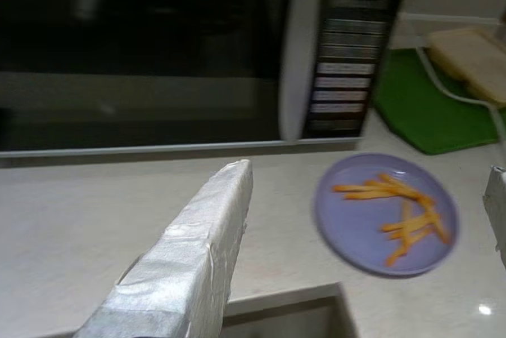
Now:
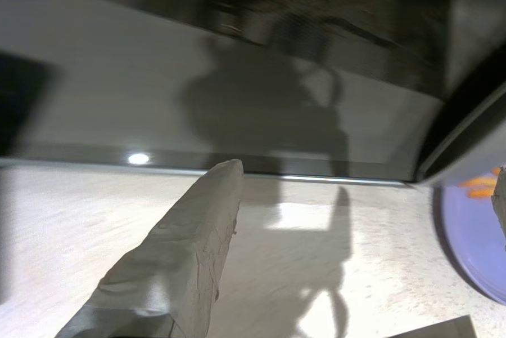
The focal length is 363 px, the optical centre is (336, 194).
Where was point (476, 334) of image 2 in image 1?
[347, 302]
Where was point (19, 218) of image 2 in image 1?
out of view
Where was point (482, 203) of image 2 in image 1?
[354, 204]
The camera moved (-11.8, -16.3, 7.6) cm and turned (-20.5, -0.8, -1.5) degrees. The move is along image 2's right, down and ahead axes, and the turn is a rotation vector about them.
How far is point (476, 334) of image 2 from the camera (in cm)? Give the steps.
Same point in image 1: (347, 302)
Lens distortion: small
With the camera's turn undone = (347, 302) rotated by (20.5, 0.8, 1.5) degrees = (351, 169)
Disparity in y = 169 − 334 = -165 px
Pixels from centre = 169 − 194 = -25 px
Depth = (focal length × move down − pixels from centre × move ahead) ÷ disparity = (363 × (-16.3) − (-25) × 7.6) ÷ (-165) = (-5916.9 − (-190)) ÷ (-165) = -5726.9 ÷ (-165) = 34.7 cm
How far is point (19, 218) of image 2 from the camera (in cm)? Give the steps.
Same point in image 1: out of view, so can't triangulate
Depth by eye ≈ 31.5 cm
